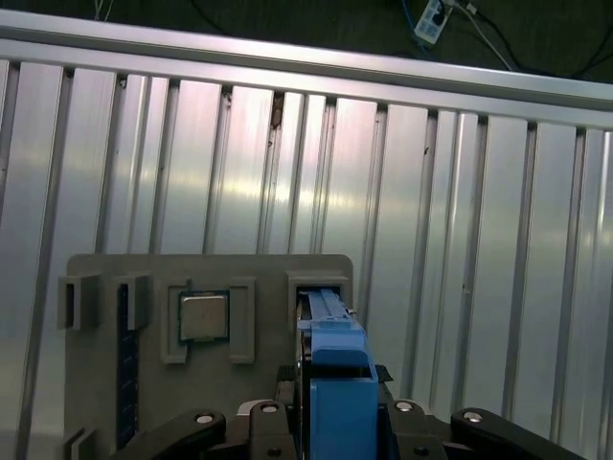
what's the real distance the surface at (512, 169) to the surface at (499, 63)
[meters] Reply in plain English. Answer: As the crow flies, the surface at (512, 169) to the surface at (499, 63) is 1.077 meters.
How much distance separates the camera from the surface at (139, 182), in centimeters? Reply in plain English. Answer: Looking through the camera, the surface at (139, 182) is about 28.5 centimeters away.
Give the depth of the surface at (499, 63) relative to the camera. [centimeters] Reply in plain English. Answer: The camera sees the surface at (499, 63) at a depth of 115.6 centimeters.
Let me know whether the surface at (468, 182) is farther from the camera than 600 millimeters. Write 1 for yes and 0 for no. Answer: 0
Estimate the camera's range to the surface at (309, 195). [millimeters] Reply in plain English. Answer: From the lens, the surface at (309, 195) is about 288 millimeters away.
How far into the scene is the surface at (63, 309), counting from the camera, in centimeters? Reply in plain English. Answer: The range from the camera to the surface at (63, 309) is 24.8 centimeters.
